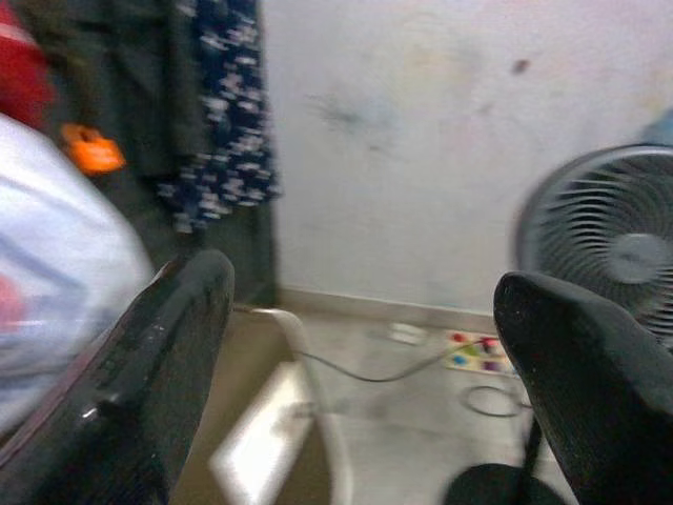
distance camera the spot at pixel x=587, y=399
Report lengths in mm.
Estimated at 68mm.
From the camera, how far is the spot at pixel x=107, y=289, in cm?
Depth: 28.9cm.
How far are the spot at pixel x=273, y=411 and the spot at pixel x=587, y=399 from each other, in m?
Roughly 0.246m.
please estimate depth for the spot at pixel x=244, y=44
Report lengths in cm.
The spot at pixel x=244, y=44 sits about 96.8cm away.
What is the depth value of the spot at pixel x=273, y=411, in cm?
It's 28.4cm away.
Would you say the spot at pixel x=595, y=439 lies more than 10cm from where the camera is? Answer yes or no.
No.
